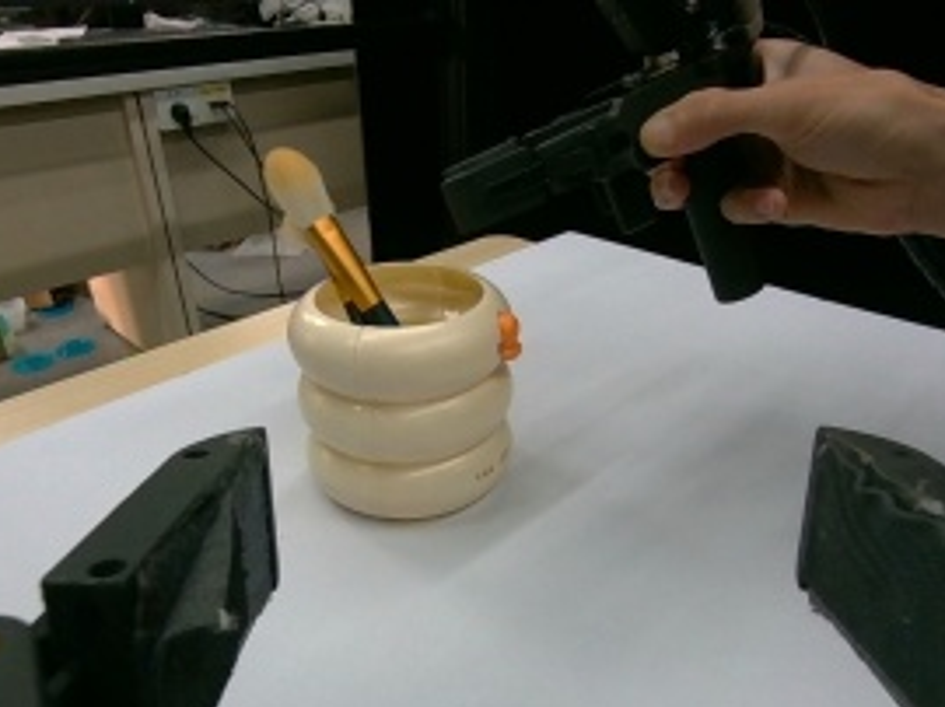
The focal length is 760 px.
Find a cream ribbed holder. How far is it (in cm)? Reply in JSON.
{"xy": [404, 386], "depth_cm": 31.9}
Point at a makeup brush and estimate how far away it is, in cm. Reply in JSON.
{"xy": [292, 173], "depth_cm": 33.3}
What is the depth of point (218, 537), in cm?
8.1
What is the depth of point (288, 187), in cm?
33.4
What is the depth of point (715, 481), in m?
0.389
